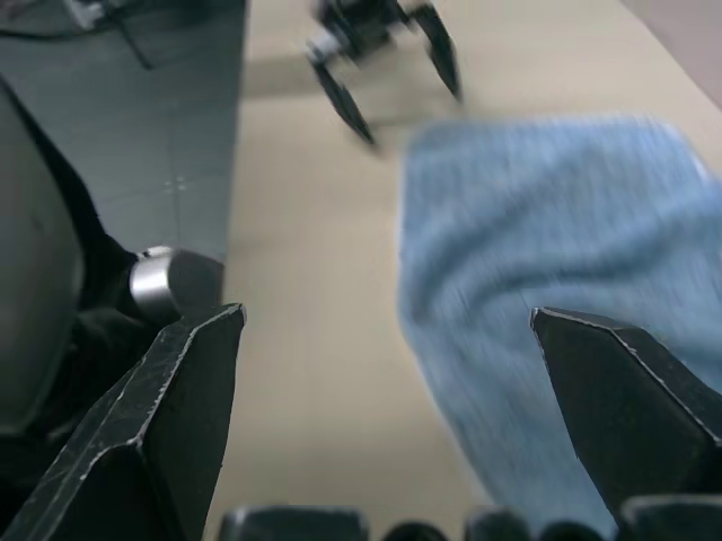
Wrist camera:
So how far away from us is the towel at (565, 258) in this picture (cm)?
It's about 26.3 centimetres away.
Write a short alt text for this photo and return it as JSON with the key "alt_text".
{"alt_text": "Blue cloth on a light table seen between two dark gripper fingers, with a second gripper beyond"}
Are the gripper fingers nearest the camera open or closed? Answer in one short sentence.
The nearest gripper fingers are open.
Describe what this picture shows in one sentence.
A close view from a robot's gripper shows a blue cloth lying on a pale tabletop, with another dark gripper near the top and a grey floor to the left.
